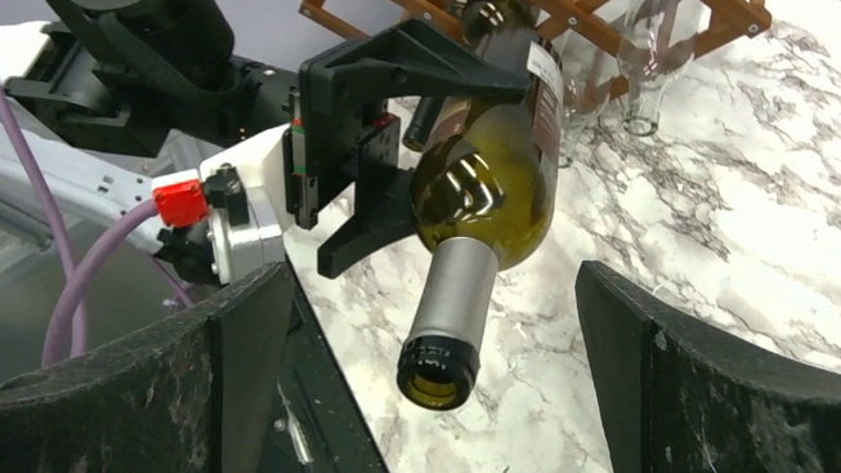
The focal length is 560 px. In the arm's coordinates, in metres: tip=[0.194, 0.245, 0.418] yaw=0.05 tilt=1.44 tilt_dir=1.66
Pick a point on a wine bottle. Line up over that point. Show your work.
Wine bottle: pixel (488, 161)
Going straight down, the gripper lands at: (484, 343)
Offset right in the image ≈ 0.002 m
Offset up in the image ≈ 0.092 m
Image right, in the arm's axes = (cos(yaw), sin(yaw)) = (cos(0.05), sin(0.05)) = (0.999, 0.050)
Image up, in the arm's axes = (-sin(yaw), cos(yaw)) = (-0.050, 0.999)
Move = offset right × image right + offset up × image up = 0.002 × (0.999, 0.050) + 0.092 × (-0.050, 0.999) = (-0.003, 0.092) m
Target = tip + move = (0.194, 0.245) + (-0.003, 0.092) = (0.191, 0.337) m
Length of the move = √((-0.003)² + 0.092²) = 0.092 m
Lined up already (within 0.02 m)? 0.092 ≥ 0.02, so no
